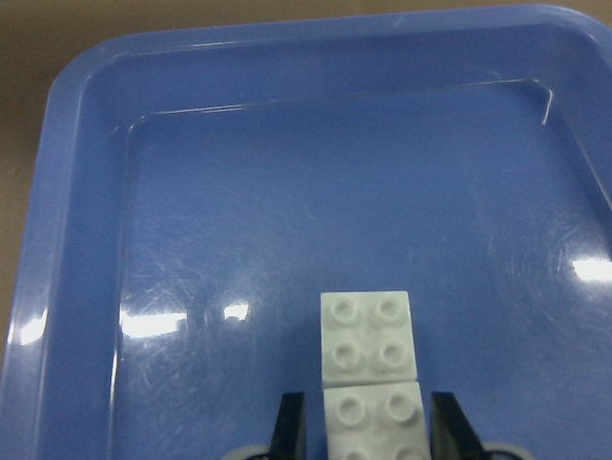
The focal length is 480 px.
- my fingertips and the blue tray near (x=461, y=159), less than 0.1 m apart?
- no
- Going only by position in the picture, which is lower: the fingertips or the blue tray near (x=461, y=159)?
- the fingertips
